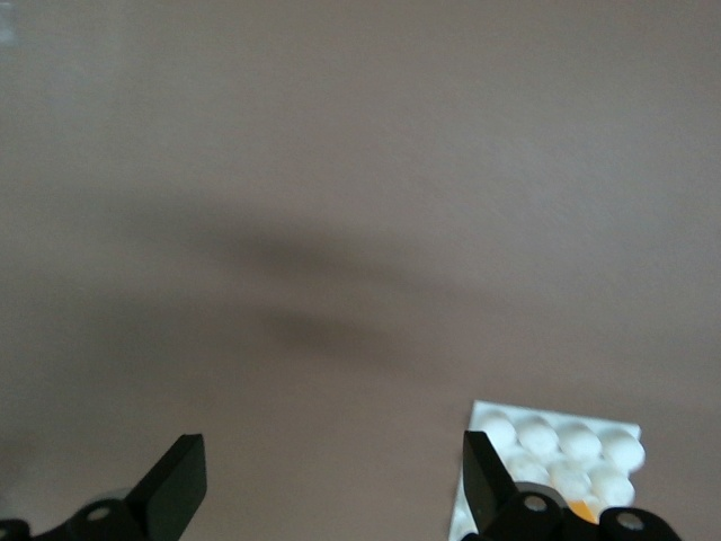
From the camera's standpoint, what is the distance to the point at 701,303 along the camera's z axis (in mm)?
316

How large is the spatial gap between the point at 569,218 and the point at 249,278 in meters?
0.244

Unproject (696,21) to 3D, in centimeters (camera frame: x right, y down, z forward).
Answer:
(22.3, -17.0, 29.1)

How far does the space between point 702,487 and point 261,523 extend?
1.167 ft

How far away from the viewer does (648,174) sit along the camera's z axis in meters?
0.307

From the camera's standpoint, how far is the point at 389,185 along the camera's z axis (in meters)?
0.323

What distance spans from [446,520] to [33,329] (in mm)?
380

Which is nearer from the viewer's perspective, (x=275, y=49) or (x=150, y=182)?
(x=275, y=49)

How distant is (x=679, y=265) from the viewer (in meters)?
0.314

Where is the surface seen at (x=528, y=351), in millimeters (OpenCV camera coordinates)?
(126, 58, 332)

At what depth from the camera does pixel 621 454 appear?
329mm

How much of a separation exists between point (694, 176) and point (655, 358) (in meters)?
0.135

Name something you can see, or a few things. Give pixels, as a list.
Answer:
- yellow block (582, 510)

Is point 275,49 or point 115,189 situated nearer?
point 275,49

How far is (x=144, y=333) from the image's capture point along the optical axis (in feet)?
1.167

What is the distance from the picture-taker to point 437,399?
0.344 m

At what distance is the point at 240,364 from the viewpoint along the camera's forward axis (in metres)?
0.353

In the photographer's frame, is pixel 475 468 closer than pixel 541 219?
Yes
